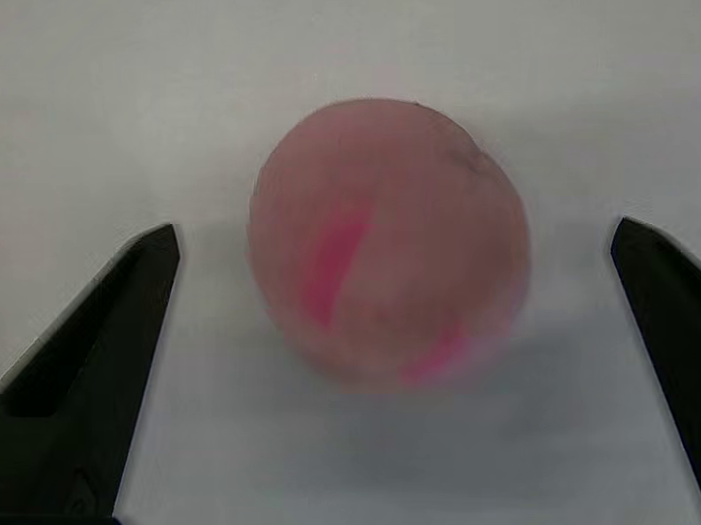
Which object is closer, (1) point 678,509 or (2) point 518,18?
(2) point 518,18

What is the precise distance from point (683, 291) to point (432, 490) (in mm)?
111

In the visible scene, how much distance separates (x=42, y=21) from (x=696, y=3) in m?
0.18

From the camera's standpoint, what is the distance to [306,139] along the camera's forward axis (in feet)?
0.52

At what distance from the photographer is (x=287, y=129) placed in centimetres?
16.1

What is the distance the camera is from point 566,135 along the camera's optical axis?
161 mm

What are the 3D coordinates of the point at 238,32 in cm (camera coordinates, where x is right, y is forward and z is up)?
(-3.1, 15.6, 6.3)

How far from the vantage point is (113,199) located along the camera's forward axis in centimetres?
16.5

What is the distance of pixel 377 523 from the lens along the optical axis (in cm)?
18.4

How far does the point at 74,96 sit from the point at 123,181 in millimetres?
27

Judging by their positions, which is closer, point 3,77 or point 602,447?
point 3,77

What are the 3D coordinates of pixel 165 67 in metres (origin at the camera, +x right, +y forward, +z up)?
(-0.052, 0.158, 0.054)

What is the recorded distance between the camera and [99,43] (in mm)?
157

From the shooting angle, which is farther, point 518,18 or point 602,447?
point 602,447

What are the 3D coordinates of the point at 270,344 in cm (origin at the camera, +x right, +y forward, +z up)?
(-2.4, 17.3, -2.5)

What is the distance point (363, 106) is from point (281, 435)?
103 mm

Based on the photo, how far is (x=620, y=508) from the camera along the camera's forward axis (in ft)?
0.60

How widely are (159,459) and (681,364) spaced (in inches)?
5.92

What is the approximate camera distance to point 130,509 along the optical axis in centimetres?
18.4

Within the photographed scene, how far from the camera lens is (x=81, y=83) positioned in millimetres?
159

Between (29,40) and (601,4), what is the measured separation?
0.516 feet
